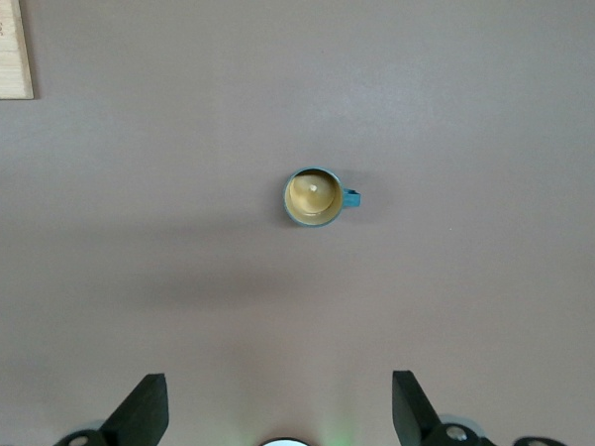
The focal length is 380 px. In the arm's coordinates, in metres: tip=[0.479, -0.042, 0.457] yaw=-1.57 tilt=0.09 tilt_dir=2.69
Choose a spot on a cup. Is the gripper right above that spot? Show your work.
Cup: at (314, 196)
Going straight down, the gripper lands at: (306, 222)
Gap right in the picture ≈ 0.011 m
Gap up in the picture ≈ 0.037 m
Picture right, in the arm's axes = (cos(yaw), sin(yaw)) = (cos(-1.57), sin(-1.57)) = (0.001, -1.000)
Picture up, in the arm's axes = (-sin(yaw), cos(yaw)) = (1.000, 0.001)
Move = gap right * picture right + gap up * picture up = 0.011 * (0.001, -1.000) + 0.037 * (1.000, 0.001) = (0.037, -0.011) m
Target = tip + move = (0.479, -0.042) + (0.037, -0.011) = (0.516, -0.053) m
Distance to move = sqrt(0.037^2 + (-0.011)^2) = 0.039 m
Lined up (within 0.02 m)? 0.039 >= 0.02, so no
